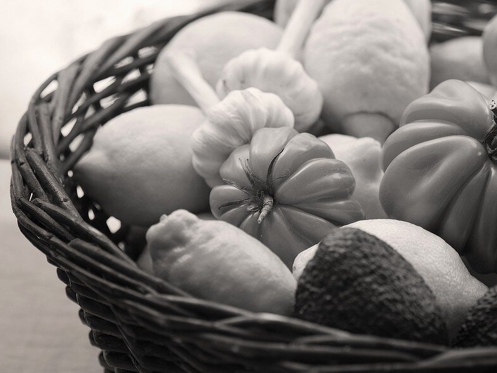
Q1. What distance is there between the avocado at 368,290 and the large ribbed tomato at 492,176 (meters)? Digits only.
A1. 0.104

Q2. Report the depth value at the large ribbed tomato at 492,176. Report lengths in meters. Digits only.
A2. 0.485

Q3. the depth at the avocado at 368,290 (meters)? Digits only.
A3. 0.412

